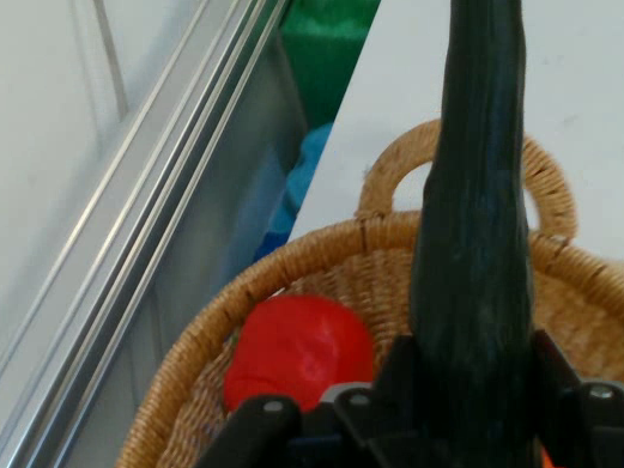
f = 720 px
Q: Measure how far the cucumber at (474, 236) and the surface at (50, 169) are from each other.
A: About 46.5 centimeters.
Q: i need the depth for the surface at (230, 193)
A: About 80.6 centimeters.
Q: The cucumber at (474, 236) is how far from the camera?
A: Depth: 16.7 centimeters.
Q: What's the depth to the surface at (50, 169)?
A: Roughly 56.4 centimeters.
